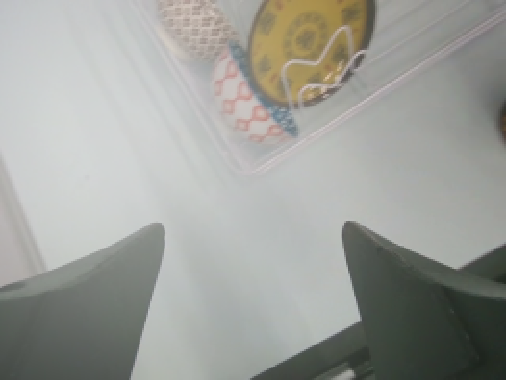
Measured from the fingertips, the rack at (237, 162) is 25.3 cm away.
